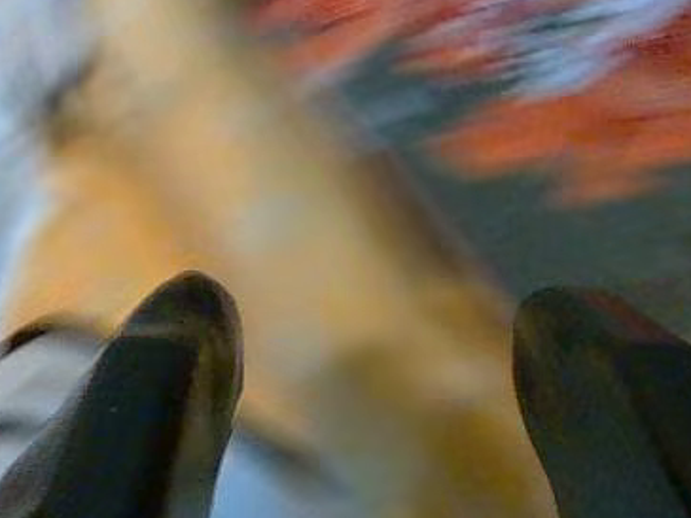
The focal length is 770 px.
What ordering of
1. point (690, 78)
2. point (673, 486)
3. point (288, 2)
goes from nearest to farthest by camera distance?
point (673, 486), point (690, 78), point (288, 2)

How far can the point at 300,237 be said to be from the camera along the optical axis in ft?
0.54

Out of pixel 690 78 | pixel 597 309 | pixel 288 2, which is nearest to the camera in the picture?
pixel 597 309

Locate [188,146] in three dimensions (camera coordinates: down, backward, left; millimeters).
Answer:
(-28, -188, 39)

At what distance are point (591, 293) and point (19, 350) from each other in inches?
6.56

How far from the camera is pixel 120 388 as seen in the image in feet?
0.24

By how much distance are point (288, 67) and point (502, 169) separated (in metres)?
0.06

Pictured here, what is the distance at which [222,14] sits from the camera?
0.20 metres

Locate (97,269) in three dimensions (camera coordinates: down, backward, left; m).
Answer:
(0.003, -0.207, 0.068)

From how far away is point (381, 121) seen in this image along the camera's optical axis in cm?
16.1

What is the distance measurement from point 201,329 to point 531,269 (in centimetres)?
7.0

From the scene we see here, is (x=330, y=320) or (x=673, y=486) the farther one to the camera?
(x=330, y=320)

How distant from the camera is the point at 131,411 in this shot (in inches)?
2.73

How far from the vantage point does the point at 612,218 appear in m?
0.13

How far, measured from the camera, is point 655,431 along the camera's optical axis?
0.224ft

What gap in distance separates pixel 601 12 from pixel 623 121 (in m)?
0.03

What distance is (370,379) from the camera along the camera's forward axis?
0.15 m

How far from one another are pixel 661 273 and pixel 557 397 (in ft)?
0.14

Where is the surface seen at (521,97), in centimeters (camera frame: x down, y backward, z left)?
(-3.1, -14.7, -3.4)

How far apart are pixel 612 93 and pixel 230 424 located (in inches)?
3.55

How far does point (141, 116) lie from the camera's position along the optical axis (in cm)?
20.1
